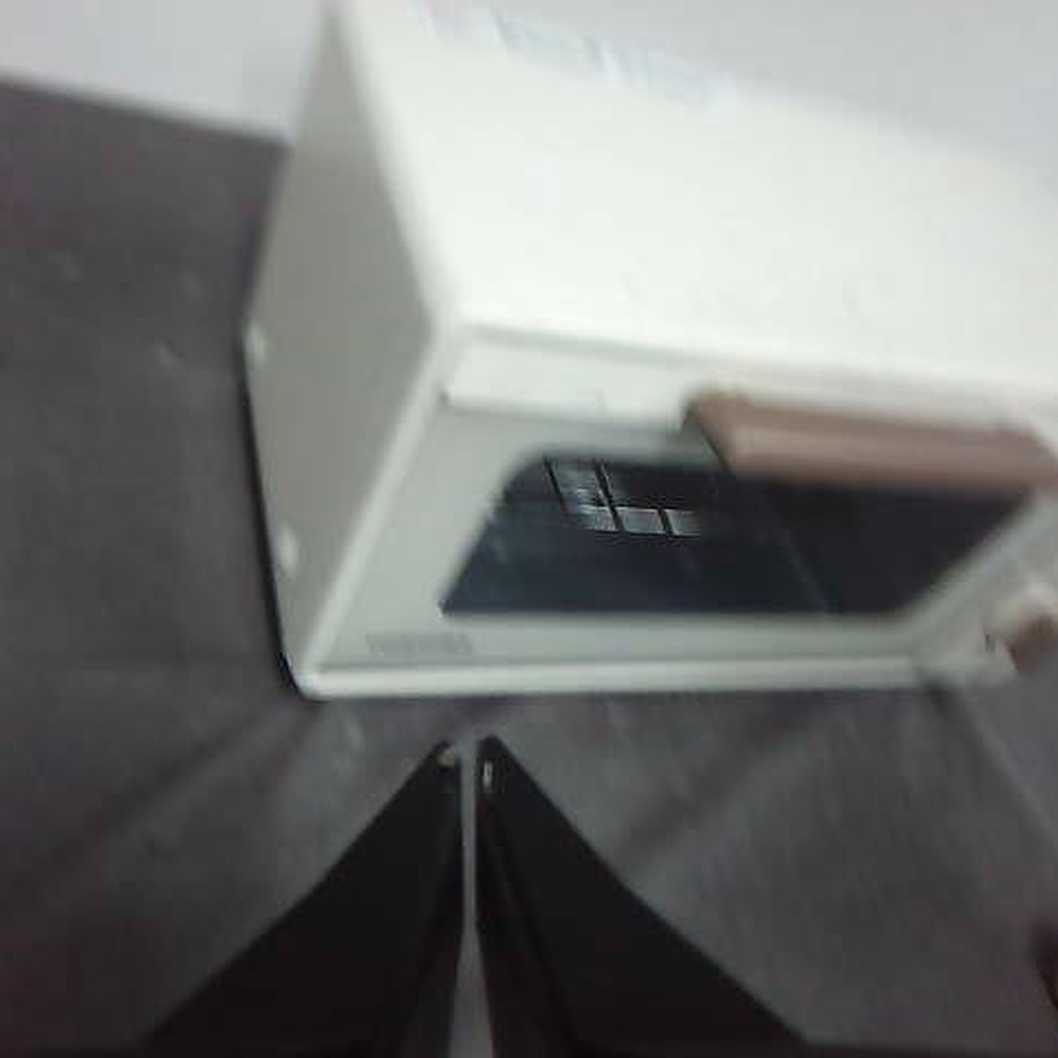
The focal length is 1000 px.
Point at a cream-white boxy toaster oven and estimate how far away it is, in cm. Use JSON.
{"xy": [662, 375], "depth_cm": 27.8}
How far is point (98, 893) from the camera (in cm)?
32.2
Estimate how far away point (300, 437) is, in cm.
37.0
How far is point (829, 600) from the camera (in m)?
0.50
